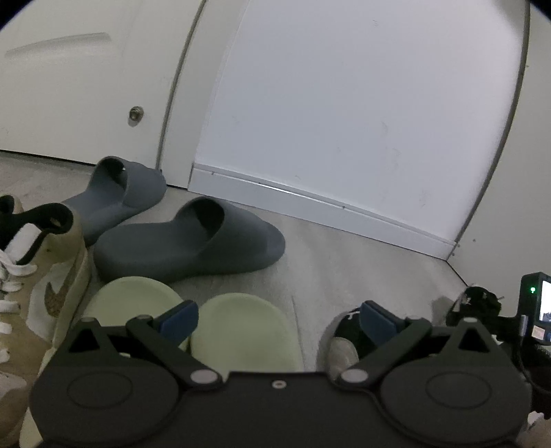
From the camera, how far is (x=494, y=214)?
52.9cm

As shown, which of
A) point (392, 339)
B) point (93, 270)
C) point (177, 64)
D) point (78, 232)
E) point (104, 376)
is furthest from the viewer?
point (177, 64)

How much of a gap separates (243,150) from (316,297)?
0.305m

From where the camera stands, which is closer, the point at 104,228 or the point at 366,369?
the point at 366,369

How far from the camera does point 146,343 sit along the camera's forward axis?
7.0 centimetres

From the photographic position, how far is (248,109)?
0.431m

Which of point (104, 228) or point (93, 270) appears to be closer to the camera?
point (93, 270)

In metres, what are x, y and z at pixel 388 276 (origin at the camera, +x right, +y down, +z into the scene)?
(0.204, 0.075, 0.455)

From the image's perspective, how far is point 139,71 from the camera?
1.163ft

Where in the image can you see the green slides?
(240, 331)

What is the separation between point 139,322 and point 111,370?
0.033 meters

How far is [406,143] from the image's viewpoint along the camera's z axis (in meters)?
0.493

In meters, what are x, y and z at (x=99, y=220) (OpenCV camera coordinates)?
(-0.230, -0.020, 0.268)

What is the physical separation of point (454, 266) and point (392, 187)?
35.2cm

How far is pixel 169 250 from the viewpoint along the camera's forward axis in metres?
0.271

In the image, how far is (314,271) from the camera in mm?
386

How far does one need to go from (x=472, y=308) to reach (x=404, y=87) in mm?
441

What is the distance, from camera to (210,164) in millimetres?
475
